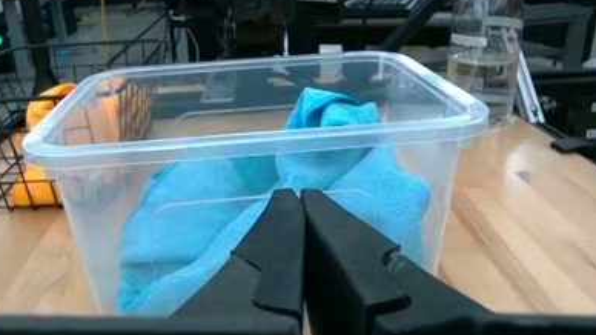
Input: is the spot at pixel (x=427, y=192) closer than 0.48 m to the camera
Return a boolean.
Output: true
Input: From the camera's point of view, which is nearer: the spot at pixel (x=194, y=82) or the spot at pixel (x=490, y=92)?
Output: the spot at pixel (x=194, y=82)
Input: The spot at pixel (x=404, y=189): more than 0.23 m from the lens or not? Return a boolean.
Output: true
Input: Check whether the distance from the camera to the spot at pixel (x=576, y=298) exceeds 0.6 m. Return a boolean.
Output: false
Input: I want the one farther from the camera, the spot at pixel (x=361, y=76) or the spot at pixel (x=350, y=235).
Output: the spot at pixel (x=361, y=76)
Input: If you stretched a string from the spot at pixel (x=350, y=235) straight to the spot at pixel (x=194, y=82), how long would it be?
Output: 0.347 m
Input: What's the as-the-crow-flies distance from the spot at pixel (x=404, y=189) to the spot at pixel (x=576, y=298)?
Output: 0.165 m
